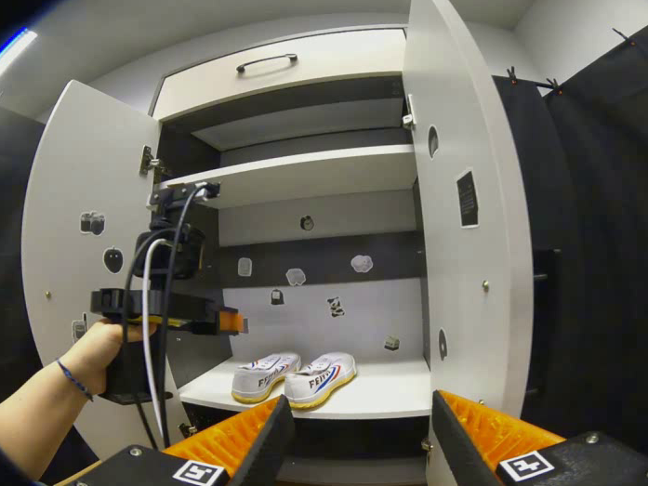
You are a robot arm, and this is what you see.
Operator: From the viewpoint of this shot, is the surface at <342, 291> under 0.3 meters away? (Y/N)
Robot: N
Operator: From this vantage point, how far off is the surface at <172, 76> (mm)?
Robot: About 498 millimeters
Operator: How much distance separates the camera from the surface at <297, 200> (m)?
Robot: About 0.731 meters
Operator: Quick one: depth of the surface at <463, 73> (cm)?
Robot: About 14.9 centimeters
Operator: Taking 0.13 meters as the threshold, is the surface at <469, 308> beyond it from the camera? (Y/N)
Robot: Y
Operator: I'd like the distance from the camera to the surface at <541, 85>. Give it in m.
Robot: About 0.761 meters
